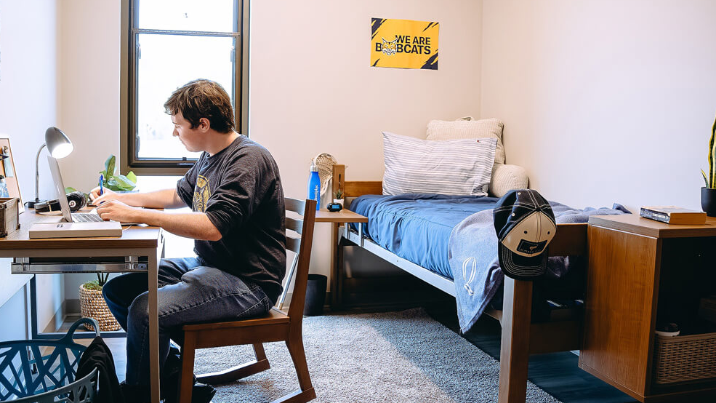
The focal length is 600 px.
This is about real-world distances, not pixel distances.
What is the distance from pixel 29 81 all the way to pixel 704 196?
275 centimetres

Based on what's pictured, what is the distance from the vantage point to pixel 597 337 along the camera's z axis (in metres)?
1.86

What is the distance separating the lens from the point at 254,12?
3622 millimetres

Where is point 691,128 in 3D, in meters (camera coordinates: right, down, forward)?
(1.31, -0.29, 2.43)

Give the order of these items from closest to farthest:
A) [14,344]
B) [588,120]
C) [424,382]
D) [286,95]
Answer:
[14,344], [424,382], [588,120], [286,95]

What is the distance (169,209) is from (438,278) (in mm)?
1145

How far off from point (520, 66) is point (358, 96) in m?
1.00

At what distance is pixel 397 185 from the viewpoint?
11.9 feet

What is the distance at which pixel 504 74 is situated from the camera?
3.80 m

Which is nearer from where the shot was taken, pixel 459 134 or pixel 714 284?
pixel 714 284

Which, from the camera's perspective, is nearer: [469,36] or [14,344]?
[14,344]

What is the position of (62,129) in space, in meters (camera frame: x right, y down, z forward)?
(-1.69, -0.41, 3.32)

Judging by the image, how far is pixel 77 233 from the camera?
1.56 metres

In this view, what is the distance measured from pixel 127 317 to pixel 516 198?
1278 mm

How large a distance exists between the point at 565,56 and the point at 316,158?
5.07ft

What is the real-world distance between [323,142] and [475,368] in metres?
1.74

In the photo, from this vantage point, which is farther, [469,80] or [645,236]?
[469,80]

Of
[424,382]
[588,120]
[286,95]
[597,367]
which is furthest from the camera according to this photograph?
[286,95]

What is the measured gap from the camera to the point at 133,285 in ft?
6.95

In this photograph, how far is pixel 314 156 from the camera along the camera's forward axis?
12.4 ft

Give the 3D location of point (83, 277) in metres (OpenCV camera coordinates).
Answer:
(-1.64, 0.45, 3.50)

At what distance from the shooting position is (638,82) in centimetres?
272

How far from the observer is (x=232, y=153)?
201 cm
